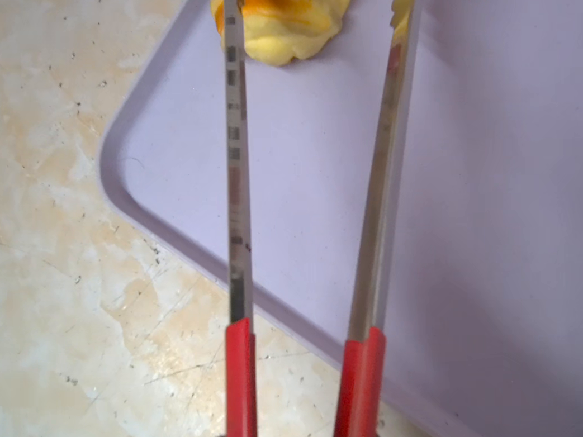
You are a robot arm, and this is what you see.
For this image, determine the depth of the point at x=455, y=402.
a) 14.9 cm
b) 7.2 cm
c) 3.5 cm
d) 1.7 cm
a
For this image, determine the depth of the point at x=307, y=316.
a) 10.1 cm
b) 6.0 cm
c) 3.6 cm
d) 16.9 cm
d
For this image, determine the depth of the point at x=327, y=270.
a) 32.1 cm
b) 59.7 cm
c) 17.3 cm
c
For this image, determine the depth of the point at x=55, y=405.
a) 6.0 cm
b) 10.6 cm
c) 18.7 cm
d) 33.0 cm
c
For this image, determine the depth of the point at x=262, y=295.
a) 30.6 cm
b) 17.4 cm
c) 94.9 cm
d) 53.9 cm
b
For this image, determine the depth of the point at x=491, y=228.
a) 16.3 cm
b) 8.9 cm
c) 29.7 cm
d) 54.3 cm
a
